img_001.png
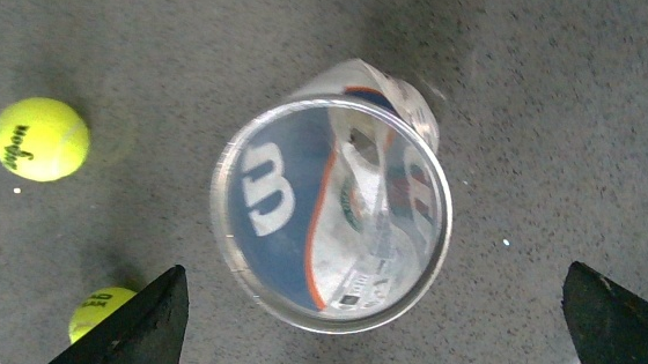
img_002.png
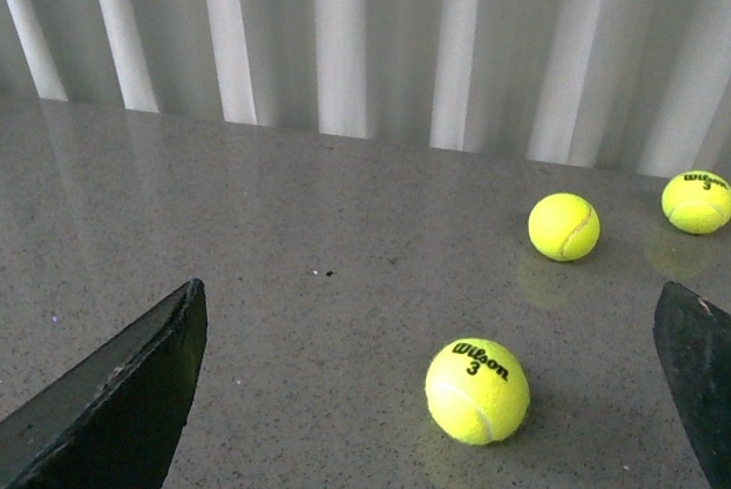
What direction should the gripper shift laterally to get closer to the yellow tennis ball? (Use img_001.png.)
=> left
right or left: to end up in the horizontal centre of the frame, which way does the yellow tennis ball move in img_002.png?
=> left
